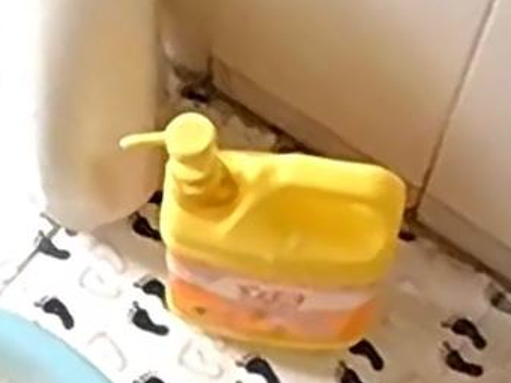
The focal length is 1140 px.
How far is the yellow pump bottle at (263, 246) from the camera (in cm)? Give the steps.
Opposite edges: (120, 145), (401, 227)
True span ≈ 19.7 cm
Span in pixels = √((401 − 120)² + (227 − 145)²) = 293 px
Depth = focal length × true span / span in pixels = 1140 × 19.7 / 293 = 76.6 cm
